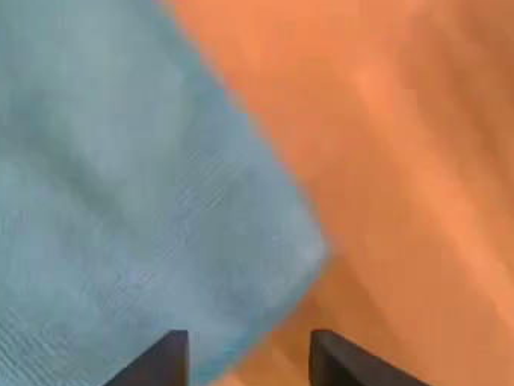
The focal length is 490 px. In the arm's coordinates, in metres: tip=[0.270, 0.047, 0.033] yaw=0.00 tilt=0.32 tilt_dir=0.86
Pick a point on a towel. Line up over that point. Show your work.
Towel: at (9, 202)
Going straight down, the gripper lands at: (209, 312)
Offset right in the image ≈ -0.056 m
Offset up in the image ≈ 0.033 m
Image right, in the arm's axes = (cos(yaw), sin(yaw)) = (cos(0.00), sin(0.00)) = (1.000, 0.000)
Image up, in the arm's axes = (-sin(yaw), cos(yaw)) = (0.000, 1.000)
Move = offset right × image right + offset up × image up = -0.056 × (1.000, 0.000) + 0.033 × (0.000, 1.000) = (-0.056, 0.033) m
New position = tip + move = (0.270, 0.047) + (-0.056, 0.033) = (0.214, 0.080) m
Distance to move = √((-0.056)² + 0.033²) = 0.065 m
Lined up before the move (within 0.02 m)? 0.065 ≥ 0.02, so no
